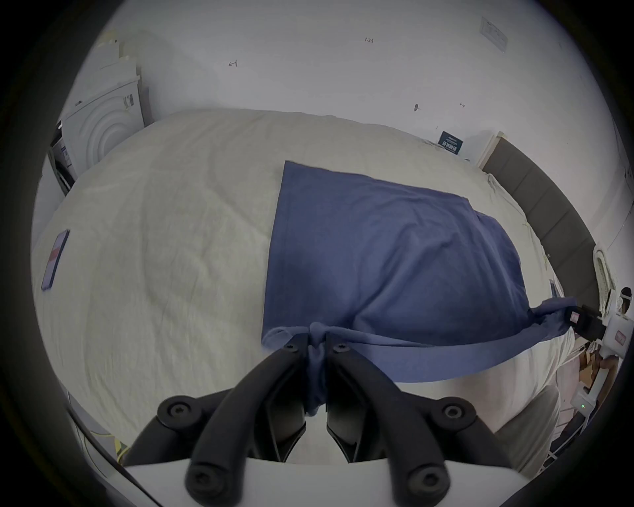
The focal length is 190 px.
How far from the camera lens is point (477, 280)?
0.279 metres

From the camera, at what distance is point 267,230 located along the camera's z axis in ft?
0.861

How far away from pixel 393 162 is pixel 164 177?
59.6 cm

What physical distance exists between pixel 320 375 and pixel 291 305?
123mm

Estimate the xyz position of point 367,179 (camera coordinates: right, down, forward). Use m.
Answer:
(0.112, -0.168, 0.389)

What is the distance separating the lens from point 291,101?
74.4 cm

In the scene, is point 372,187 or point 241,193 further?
point 372,187

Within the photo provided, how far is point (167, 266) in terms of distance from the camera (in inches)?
7.93

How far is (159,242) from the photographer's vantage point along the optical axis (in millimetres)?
218

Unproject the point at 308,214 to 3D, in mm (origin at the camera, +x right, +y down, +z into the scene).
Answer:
(-14, -63, 293)

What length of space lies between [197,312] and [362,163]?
467mm

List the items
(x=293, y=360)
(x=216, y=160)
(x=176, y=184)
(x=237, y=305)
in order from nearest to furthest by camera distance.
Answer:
1. (x=293, y=360)
2. (x=237, y=305)
3. (x=176, y=184)
4. (x=216, y=160)

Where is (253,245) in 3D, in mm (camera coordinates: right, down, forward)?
(-87, -12, 245)

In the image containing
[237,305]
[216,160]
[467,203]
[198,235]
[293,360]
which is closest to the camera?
[293,360]

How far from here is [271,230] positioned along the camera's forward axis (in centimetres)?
26.3

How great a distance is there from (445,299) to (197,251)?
37.5 cm

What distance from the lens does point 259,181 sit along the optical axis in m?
0.324

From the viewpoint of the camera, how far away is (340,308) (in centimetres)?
21.5

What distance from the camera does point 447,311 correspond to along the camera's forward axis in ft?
0.767

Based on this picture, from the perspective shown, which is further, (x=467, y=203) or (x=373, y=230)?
(x=467, y=203)

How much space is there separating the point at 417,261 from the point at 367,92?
3.035 ft

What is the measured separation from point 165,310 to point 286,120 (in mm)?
721

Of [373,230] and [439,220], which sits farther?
[439,220]
